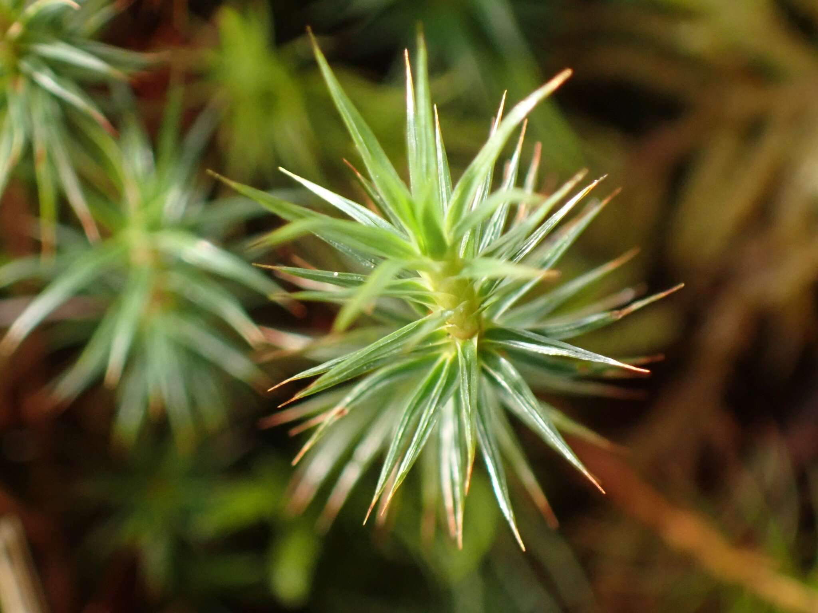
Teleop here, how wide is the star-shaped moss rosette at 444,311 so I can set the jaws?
16 millimetres.
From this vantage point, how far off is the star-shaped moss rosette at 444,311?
34 millimetres.
